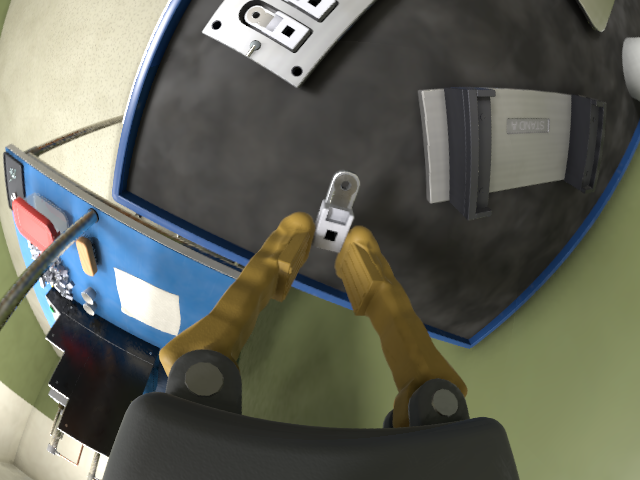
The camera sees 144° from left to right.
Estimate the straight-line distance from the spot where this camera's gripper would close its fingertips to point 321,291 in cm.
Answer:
9.6

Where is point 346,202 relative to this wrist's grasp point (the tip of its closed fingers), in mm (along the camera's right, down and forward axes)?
(10, -20, -13)

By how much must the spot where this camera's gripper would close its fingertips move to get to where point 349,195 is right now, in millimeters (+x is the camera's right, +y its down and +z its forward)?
(11, -23, -15)

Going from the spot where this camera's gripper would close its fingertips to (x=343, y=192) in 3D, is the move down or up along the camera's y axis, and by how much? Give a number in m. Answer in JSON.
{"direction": "up", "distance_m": 0.024}

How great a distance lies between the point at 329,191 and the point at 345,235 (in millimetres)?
23

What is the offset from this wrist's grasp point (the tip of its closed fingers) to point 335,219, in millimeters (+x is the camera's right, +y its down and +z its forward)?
(5, -12, -12)

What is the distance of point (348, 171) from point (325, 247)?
0.129 ft

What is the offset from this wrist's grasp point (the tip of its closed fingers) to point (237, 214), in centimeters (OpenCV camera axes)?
(-6.6, -2.1, 5.1)

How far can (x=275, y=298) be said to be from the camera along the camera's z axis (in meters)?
0.10

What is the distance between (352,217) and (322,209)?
0.01 metres

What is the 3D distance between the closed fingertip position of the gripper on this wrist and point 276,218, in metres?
0.07

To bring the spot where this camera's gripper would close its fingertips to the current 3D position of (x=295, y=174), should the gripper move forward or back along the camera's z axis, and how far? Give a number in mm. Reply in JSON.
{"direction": "forward", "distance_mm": 36}

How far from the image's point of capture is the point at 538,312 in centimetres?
23.2

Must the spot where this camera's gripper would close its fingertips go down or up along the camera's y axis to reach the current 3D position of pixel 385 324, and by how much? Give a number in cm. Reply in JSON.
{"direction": "down", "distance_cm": 3.2}

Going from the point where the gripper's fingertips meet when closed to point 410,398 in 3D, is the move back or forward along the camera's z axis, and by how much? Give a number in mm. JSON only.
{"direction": "back", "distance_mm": 74}

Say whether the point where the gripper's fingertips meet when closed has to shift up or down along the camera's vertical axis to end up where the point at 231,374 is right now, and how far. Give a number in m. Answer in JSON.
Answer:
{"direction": "down", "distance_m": 0.030}

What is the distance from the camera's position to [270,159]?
165 millimetres

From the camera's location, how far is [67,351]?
15.11 inches

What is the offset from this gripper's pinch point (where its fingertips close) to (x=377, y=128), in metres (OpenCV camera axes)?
(0.035, -0.075, 0.018)

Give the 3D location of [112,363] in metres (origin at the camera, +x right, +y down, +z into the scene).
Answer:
(-0.550, 0.327, 0.459)
